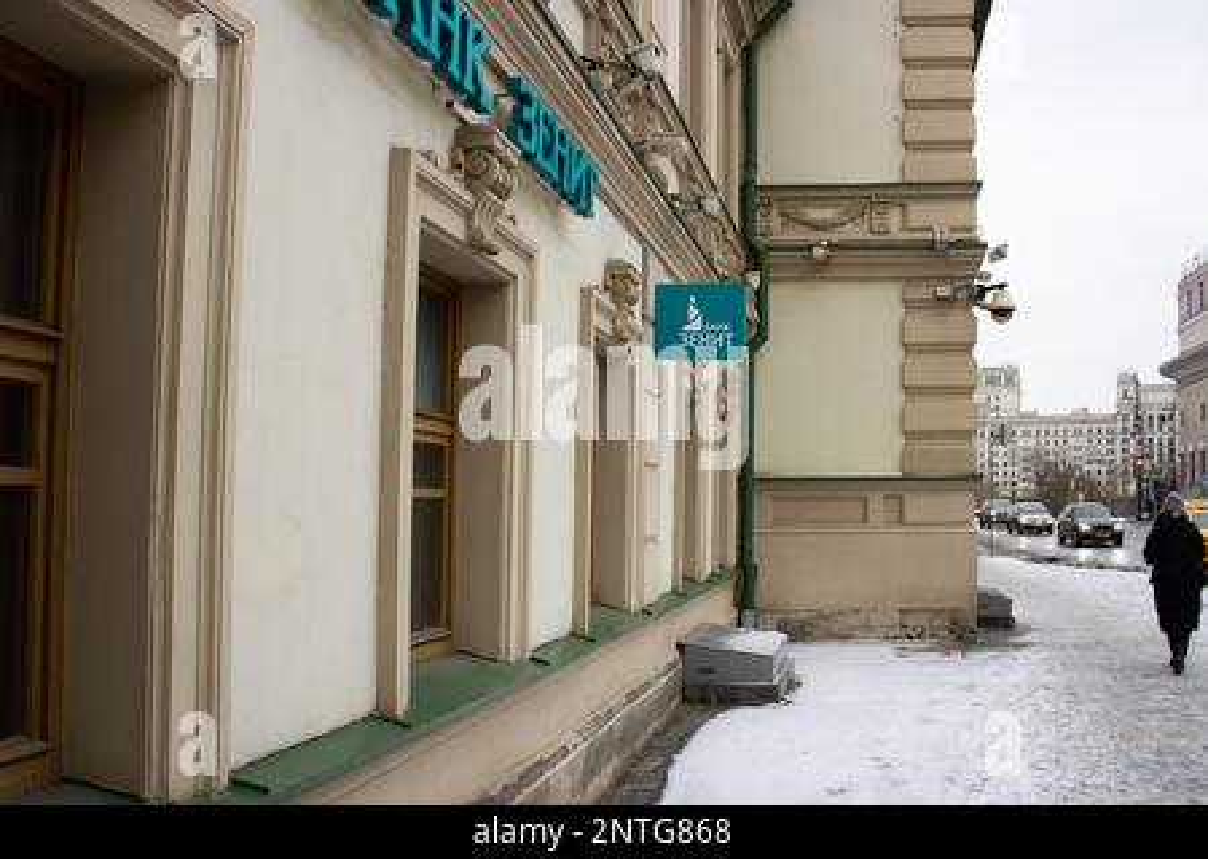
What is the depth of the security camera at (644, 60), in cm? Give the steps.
Opposite edges: (648, 41), (648, 79)
Physical size ~ 22.1 cm
Apparent size = 79 - 41 = 38 px
Focal length ~ 1280 px
Distance = focal length * physical size / apparent size = 1280 * 22.1 / 38 = 744.4 cm
